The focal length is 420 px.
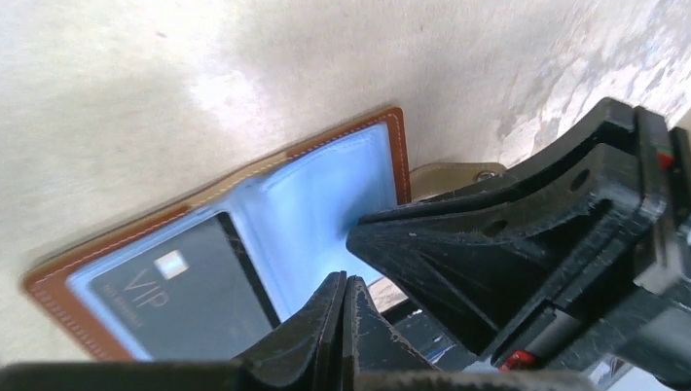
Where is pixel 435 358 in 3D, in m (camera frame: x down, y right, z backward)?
(0.129, 0.072, -0.322)

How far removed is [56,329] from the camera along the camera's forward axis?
161mm

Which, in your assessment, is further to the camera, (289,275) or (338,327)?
(289,275)

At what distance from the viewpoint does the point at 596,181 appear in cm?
10.9

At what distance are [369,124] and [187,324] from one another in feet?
0.383

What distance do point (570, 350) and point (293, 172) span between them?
0.399ft

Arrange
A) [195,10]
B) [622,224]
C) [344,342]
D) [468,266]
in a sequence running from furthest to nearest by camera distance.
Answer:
[468,266] → [195,10] → [622,224] → [344,342]

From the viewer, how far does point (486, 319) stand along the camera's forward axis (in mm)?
158

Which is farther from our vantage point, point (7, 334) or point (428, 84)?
point (428, 84)

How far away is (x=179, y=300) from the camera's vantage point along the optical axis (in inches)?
6.81

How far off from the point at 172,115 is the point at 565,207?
0.129m

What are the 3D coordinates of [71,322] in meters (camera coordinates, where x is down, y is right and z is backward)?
(0.048, -0.102, -0.159)

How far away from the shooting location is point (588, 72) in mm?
262

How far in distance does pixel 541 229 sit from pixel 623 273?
0.088 ft

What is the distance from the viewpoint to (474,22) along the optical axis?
0.641 ft

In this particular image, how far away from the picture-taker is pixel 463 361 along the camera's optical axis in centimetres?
34.7

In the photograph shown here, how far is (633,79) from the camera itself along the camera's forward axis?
296 mm

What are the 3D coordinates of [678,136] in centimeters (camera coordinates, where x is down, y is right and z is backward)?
(-1.9, 10.7, -12.8)

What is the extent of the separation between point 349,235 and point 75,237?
0.107 meters

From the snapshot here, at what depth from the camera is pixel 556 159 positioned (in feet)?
0.473

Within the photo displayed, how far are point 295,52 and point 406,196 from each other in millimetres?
95

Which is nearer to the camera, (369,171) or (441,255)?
(441,255)

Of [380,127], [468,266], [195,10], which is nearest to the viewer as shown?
[195,10]
